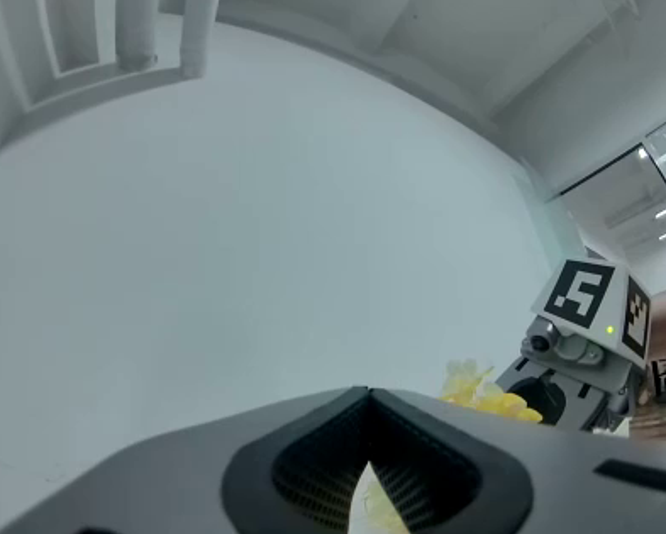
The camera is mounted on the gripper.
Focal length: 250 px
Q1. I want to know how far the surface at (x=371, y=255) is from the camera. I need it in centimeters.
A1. 71.6 cm

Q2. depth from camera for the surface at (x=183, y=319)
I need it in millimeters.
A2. 481 mm

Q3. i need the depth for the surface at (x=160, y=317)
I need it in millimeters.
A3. 464 mm

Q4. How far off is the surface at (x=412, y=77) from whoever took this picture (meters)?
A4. 1.764 m

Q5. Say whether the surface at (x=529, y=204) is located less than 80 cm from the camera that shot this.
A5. nope

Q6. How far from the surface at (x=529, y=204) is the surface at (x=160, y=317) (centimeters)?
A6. 203.0 cm

